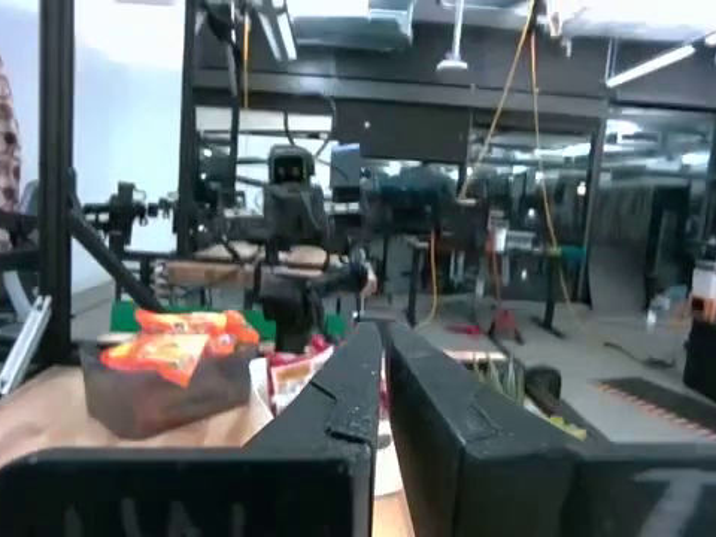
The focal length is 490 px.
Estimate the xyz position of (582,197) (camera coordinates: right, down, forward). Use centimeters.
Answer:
(198.1, -62.7, 433.0)

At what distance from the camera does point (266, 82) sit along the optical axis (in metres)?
4.112

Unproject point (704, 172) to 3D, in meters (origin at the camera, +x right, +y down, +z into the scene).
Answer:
(3.058, -0.850, 4.323)

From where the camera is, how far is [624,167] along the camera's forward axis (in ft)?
14.313

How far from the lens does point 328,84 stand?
4.169m

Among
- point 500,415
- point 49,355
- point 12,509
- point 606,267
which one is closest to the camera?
point 12,509

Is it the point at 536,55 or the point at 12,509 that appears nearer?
the point at 12,509

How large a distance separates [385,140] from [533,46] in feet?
4.887

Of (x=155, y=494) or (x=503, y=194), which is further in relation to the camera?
(x=503, y=194)

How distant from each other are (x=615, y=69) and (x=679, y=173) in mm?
1088

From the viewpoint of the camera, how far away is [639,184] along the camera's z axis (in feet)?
14.065

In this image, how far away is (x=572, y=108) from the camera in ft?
14.276

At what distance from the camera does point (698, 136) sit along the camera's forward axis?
14.235 ft

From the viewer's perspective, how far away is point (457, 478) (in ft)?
0.210

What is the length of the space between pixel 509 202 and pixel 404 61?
4.983 feet

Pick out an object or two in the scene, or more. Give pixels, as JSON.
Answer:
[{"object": "grey tub", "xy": [163, 394]}]

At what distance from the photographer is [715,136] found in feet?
14.167

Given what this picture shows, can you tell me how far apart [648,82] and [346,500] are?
207.22 inches
